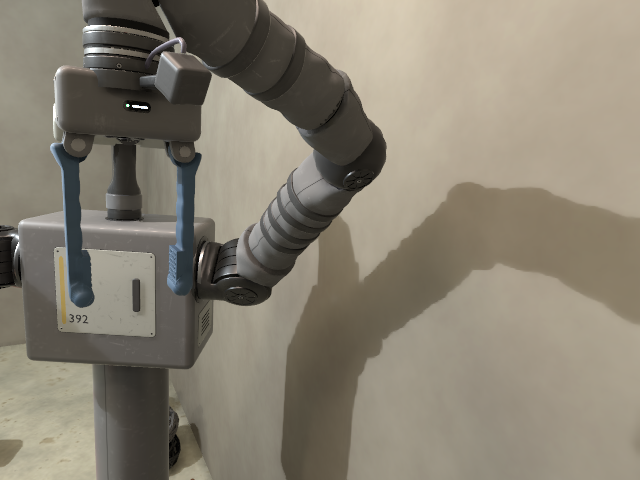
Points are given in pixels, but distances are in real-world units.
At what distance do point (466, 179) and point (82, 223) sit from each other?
65.5 cm

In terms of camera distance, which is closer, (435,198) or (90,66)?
(90,66)

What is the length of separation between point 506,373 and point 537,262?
0.16 metres

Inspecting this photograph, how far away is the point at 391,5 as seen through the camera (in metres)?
0.75

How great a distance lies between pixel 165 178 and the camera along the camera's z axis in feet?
8.55

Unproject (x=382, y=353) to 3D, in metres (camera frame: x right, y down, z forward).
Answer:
(0.118, 0.215, 0.808)

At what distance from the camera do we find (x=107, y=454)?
876 millimetres

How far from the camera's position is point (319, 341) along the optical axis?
40.05 inches

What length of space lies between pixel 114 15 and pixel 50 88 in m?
3.14

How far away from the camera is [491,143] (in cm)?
58.2

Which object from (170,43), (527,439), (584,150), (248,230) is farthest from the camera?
(248,230)

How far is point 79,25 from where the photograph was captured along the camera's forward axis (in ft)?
9.30

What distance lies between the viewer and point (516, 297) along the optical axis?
55.7 cm

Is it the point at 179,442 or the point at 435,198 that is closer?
the point at 435,198

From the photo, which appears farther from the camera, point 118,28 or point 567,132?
point 567,132

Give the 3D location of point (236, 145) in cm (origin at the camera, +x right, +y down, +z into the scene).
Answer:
(-28.8, -32.6, 147.3)

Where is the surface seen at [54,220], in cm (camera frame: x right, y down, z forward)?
(-47.6, -3.5, 76.6)

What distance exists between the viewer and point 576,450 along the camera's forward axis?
49.7 centimetres

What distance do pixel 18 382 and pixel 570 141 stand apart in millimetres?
3100

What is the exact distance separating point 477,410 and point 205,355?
1.54 m

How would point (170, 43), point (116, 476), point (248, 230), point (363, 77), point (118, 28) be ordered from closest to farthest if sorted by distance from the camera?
point (170, 43) → point (118, 28) → point (248, 230) → point (363, 77) → point (116, 476)

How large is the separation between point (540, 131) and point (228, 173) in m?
1.21

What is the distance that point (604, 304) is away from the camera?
46.5cm
